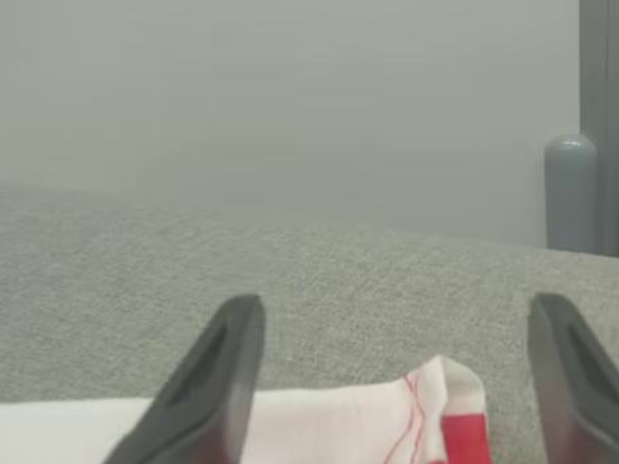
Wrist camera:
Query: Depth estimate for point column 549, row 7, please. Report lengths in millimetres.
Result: approx. 433 millimetres
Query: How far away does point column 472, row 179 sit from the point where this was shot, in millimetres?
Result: approx. 549 millimetres
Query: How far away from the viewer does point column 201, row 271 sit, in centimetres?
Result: approx. 22.4 centimetres
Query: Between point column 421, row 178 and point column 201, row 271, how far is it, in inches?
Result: approx. 15.1 inches
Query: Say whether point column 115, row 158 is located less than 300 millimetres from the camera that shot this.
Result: no
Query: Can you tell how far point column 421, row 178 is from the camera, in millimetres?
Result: approx. 578 millimetres
